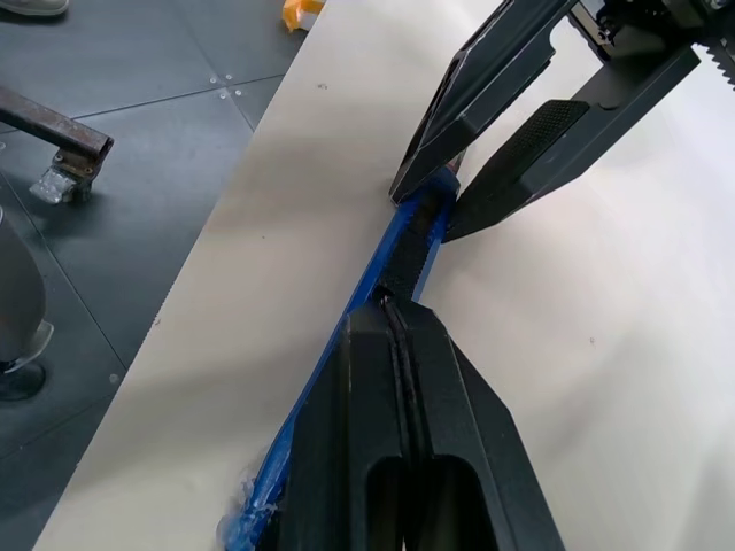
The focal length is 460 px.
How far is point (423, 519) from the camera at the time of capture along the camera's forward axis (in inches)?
2.30

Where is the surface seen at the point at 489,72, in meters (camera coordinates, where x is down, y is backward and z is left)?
(-0.047, -0.103, -0.030)

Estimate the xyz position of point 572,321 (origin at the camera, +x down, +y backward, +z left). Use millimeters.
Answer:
(15, -143, -68)

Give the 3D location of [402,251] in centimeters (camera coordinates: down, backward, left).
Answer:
(-0.6, -11.6, -1.1)

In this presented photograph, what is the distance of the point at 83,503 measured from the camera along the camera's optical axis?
0.074 metres

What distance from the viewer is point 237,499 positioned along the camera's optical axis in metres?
0.083

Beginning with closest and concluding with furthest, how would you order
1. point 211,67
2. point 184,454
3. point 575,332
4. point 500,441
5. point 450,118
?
point 500,441 < point 184,454 < point 450,118 < point 575,332 < point 211,67

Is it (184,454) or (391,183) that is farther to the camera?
(391,183)

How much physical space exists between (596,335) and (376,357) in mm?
108

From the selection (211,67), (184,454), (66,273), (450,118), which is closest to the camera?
(184,454)

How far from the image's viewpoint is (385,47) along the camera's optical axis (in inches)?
6.11

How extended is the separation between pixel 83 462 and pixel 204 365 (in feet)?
0.083

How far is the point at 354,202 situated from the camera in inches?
4.80

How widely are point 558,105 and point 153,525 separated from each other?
4.93 inches

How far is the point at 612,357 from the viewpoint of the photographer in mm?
148

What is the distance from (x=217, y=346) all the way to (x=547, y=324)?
3.82 inches

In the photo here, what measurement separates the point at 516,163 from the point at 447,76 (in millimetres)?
28

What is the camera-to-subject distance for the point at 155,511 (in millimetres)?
77

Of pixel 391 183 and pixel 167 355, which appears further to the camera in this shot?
pixel 391 183

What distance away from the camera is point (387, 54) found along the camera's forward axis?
0.507 feet

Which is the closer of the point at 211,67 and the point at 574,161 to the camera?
the point at 574,161

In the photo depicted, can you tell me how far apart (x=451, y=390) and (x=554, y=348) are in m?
0.084

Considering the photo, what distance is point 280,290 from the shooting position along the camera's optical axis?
0.102 m
